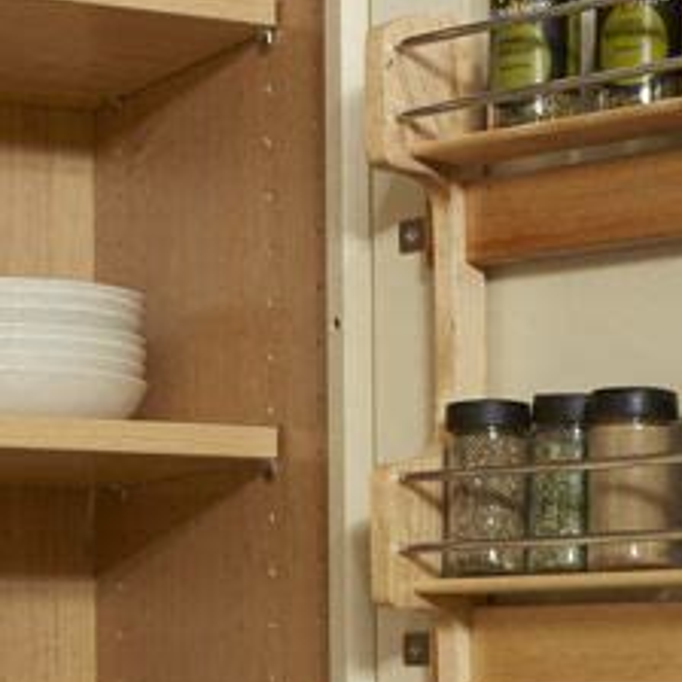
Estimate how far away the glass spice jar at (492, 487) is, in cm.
241.3
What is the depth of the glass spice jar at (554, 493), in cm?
238.6
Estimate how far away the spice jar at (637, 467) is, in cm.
236.1
